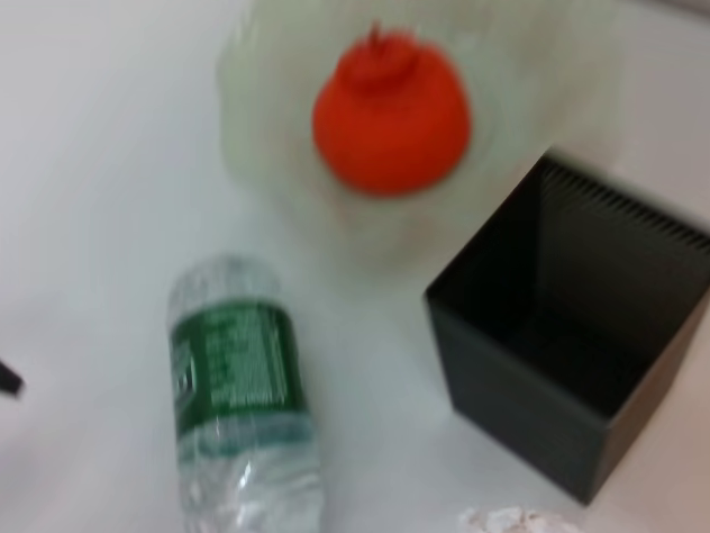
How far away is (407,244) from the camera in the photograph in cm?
37.0

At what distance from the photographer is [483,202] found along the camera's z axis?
37.0 cm

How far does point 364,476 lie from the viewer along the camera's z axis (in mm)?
316

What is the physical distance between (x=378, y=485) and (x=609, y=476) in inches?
3.95

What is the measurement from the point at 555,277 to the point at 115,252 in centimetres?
26.1

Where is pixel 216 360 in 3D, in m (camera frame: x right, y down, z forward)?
(-0.060, 0.041, 0.295)

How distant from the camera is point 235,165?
396 mm

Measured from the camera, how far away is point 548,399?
21.6 centimetres

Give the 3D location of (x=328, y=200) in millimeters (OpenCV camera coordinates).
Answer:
(-15, -38, 395)

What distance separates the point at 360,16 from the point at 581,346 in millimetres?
239

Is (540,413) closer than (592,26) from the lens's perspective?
Yes

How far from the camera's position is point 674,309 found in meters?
0.257

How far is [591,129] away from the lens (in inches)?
14.79

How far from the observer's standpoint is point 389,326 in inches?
13.75

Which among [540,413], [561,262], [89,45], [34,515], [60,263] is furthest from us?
[89,45]

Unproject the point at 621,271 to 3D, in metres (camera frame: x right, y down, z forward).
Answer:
(0.103, 0.002, 0.263)

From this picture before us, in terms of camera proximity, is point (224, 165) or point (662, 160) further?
point (224, 165)

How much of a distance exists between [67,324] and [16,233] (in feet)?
0.283

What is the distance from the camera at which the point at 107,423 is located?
0.361m

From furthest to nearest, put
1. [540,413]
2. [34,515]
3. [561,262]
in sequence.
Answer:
[34,515]
[561,262]
[540,413]

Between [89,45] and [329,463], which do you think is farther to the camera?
[89,45]

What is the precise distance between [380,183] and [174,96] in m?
0.186

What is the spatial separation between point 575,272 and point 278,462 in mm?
147
